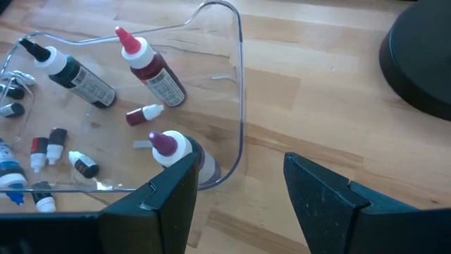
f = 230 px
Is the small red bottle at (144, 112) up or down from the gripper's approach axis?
down
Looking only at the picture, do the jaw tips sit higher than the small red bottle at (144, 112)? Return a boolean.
false
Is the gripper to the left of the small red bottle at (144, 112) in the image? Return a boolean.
false
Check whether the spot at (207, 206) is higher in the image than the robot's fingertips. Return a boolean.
false
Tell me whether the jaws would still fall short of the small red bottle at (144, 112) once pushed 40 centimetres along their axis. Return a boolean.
false
